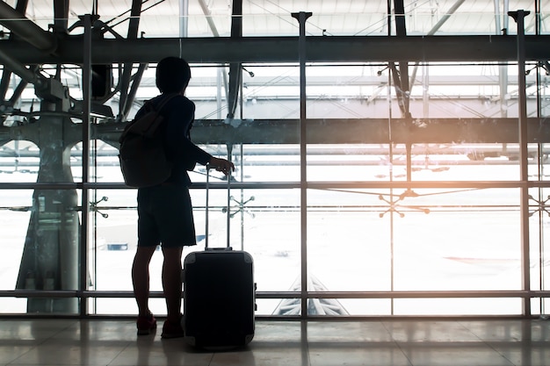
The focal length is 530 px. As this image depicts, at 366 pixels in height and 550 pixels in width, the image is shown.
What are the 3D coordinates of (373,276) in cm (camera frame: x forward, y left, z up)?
(366, -69, -65)

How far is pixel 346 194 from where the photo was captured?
9.82ft

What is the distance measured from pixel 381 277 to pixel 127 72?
210 centimetres

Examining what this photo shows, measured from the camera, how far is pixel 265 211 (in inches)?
121

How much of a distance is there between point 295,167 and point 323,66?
0.70 meters

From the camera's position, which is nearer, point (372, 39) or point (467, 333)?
point (467, 333)

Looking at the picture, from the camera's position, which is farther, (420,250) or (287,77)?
(420,250)

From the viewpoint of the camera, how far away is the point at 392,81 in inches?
145

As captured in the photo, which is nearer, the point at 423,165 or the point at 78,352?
the point at 78,352

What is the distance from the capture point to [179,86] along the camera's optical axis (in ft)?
7.68

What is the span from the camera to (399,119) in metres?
3.29

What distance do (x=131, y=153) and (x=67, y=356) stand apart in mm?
839

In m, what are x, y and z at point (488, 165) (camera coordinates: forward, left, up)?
(2.95, -1.20, 0.10)

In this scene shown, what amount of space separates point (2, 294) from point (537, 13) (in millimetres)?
3269

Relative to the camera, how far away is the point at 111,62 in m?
3.23

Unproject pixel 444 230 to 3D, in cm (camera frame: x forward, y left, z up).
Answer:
(356, -114, -32)

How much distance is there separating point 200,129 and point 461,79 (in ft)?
5.79

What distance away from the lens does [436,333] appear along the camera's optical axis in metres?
2.40

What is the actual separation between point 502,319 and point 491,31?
1814 millimetres

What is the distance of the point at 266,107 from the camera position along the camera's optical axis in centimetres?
312

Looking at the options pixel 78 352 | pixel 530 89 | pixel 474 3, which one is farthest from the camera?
pixel 474 3

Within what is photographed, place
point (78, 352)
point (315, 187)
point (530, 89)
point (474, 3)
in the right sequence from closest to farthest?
point (78, 352)
point (315, 187)
point (530, 89)
point (474, 3)

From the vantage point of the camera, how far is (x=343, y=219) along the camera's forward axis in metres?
3.36
